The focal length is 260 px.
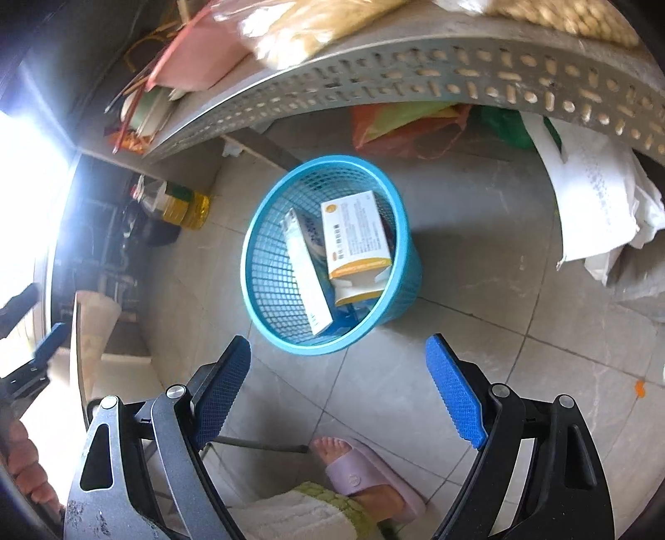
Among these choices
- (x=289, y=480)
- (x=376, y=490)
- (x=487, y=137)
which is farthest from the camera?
(x=289, y=480)

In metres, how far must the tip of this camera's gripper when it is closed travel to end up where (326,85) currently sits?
0.192

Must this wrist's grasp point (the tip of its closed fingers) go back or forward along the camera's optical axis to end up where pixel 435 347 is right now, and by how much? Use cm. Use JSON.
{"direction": "back", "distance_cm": 2.8}

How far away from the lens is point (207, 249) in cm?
88.4

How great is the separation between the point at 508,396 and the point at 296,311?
1.089 ft

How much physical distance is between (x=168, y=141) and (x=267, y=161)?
234 millimetres

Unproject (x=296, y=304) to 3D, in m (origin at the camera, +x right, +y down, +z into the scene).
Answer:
(-0.065, 0.046, 0.388)

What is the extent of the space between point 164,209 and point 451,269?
0.998m

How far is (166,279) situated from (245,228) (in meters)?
0.683

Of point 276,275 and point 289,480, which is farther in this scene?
point 289,480

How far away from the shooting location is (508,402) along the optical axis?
61 mm

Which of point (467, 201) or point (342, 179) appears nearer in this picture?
point (342, 179)

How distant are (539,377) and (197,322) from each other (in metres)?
1.015

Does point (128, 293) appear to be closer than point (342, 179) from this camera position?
No

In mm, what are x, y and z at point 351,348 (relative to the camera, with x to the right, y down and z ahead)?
(25, 149, 498)

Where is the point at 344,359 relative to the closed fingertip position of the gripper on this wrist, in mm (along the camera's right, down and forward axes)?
(10, 137, 374)

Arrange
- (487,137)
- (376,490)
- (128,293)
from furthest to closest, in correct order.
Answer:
1. (128,293)
2. (487,137)
3. (376,490)

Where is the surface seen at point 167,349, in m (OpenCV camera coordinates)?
(-0.815, 0.360, 0.980)

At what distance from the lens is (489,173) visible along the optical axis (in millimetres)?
387

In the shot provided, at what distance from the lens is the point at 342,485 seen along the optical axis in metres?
0.354

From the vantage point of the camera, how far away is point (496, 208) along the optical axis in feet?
1.239

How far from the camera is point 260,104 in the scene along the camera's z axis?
0.222m

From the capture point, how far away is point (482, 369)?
357mm

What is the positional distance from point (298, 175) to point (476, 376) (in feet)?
1.137

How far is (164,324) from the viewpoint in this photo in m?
1.032

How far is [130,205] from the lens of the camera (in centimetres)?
94.0

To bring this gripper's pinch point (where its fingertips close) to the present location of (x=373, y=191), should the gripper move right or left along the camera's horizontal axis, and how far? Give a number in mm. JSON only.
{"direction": "right", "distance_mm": 46}
